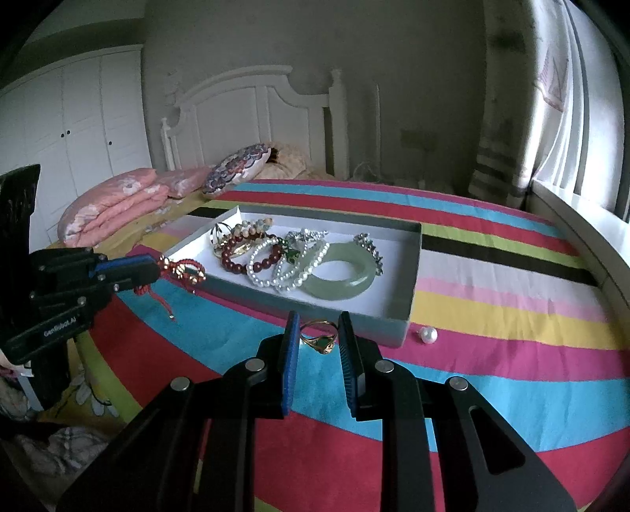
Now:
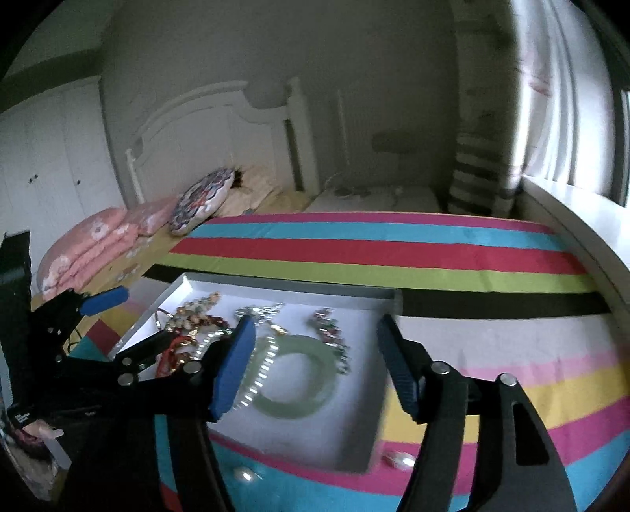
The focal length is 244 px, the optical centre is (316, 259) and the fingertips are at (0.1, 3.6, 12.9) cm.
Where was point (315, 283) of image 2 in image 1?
[354, 217]
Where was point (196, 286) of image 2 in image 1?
[248, 216]
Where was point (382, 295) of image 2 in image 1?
[410, 229]
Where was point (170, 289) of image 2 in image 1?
[224, 216]
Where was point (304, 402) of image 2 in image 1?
[347, 285]
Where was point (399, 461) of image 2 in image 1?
[427, 334]
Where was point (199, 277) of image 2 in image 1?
[251, 209]
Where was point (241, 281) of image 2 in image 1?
[290, 213]
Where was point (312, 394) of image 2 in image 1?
[356, 278]
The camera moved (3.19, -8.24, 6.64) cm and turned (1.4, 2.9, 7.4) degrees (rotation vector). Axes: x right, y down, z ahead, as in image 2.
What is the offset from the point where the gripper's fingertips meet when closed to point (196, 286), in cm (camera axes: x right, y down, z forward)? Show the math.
Match in image 1: (248, 216)
Lens distortion: too large to triangulate
Depth by eye: about 32.1 cm
Right of the camera: about -17.4 cm
Down from the camera: about 3.9 cm
Offset = (right, down, depth) - fingertips = (-17.4, 3.9, 32.1) - (0.1, 3.6, 12.9) = (-17.5, 0.3, 19.2) cm
Between the fingers? no
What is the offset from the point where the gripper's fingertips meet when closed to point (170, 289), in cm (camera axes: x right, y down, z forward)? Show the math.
Match in image 1: (224, 216)
Lens distortion: too large to triangulate
Depth by eye: about 29.5 cm
Right of the camera: about -20.5 cm
Down from the camera: about 4.2 cm
Offset = (right, down, depth) - fingertips = (-20.5, 4.2, 29.5) - (0.1, 3.6, 12.9) = (-20.6, 0.6, 16.6) cm
Between the fingers? no
